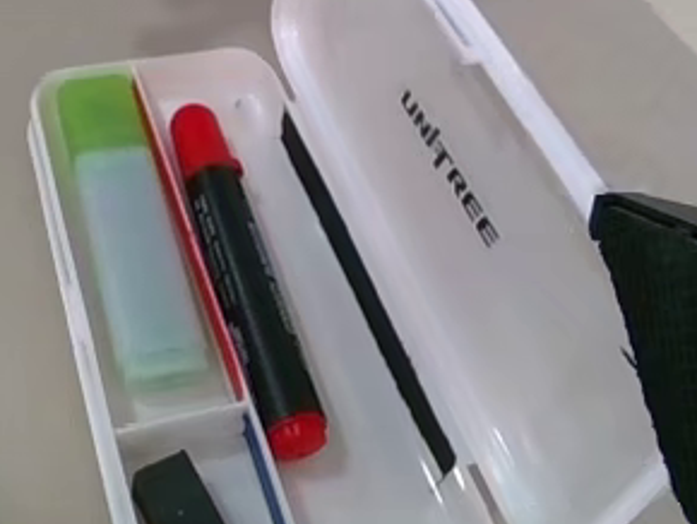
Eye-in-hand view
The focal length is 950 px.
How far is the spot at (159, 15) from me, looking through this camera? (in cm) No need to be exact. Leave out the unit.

37

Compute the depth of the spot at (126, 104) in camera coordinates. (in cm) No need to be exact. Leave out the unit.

31

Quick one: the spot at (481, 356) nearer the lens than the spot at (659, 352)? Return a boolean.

False

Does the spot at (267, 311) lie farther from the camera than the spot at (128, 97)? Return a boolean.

False

